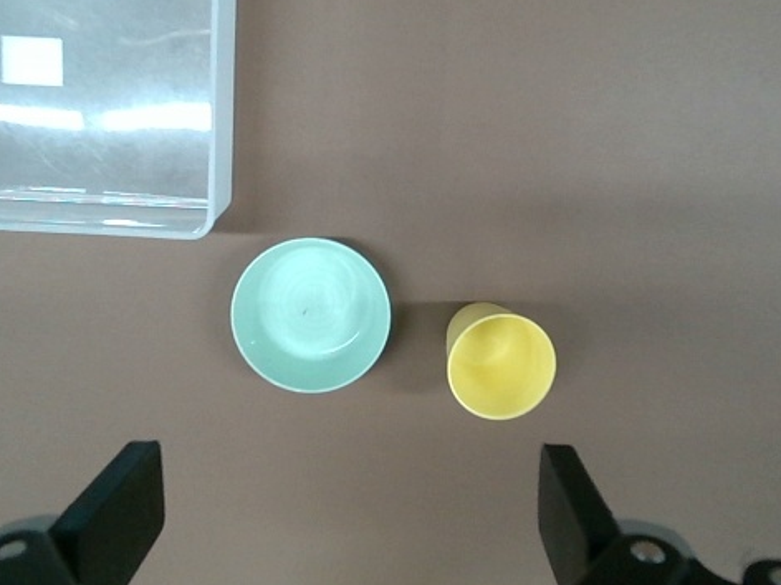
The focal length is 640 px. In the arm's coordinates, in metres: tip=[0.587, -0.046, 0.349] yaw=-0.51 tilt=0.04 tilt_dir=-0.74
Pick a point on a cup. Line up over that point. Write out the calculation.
Cup: pixel (502, 356)
Where the gripper would land: (362, 277)
Gap right in the image ≈ 0.109 m
Gap up in the image ≈ -0.065 m
Image right, in the arm's axes = (cos(yaw), sin(yaw)) = (cos(-0.51), sin(-0.51)) = (0.873, -0.488)
Image up, in the arm's axes = (-sin(yaw), cos(yaw)) = (0.488, 0.873)
Move = gap right · image right + gap up · image up = 0.109 · (0.873, -0.488) + (-0.065) · (0.488, 0.873) = (0.063, -0.110) m
Goal = tip + move = (0.587, -0.046) + (0.063, -0.110) = (0.650, -0.156) m
Length of the move = √(0.063² + (-0.110)²) = 0.127 m
Lined up before the move (within 0.02 m)? 0.127 ≥ 0.02, so no
